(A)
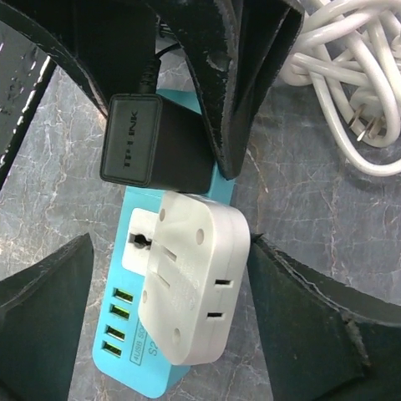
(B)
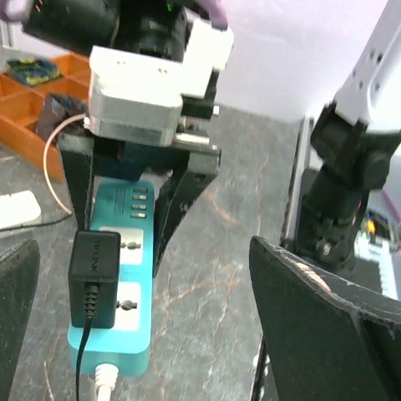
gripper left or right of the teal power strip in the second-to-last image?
right
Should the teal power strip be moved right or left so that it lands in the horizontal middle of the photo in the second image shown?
right
